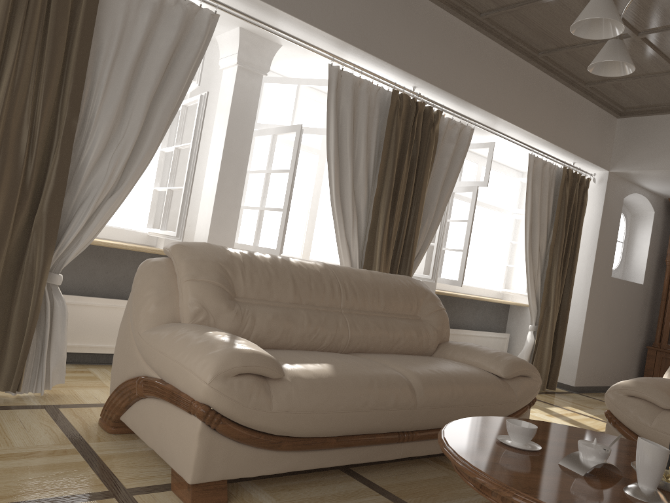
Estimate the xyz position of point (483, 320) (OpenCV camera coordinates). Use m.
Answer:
(1.63, 0.76, 6.37)

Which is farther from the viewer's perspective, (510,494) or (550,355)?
(550,355)

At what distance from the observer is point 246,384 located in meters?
2.04

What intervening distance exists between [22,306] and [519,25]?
384 centimetres

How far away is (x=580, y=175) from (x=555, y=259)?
929 millimetres

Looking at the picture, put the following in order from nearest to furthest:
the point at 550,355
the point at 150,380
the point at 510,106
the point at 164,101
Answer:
the point at 150,380
the point at 164,101
the point at 510,106
the point at 550,355

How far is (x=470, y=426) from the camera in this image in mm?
2164

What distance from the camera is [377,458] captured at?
99.9 inches

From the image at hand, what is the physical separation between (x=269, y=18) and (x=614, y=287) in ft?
15.6

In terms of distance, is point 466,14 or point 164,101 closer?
point 164,101

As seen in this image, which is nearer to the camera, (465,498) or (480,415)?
(465,498)

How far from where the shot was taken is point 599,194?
19.8 ft

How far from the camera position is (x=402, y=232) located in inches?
171

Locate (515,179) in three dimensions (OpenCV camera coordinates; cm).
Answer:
(209, -83, 671)

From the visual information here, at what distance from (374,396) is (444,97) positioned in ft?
9.17

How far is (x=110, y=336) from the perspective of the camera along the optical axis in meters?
3.72

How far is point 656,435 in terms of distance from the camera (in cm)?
297

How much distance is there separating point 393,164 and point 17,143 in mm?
2379

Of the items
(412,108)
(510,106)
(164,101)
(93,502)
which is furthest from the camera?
(510,106)

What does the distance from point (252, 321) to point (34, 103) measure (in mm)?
1462

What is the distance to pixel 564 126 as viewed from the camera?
538 centimetres

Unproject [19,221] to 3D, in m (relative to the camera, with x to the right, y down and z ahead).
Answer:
(-1.50, -0.14, 2.76)

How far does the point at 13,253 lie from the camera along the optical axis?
278 centimetres
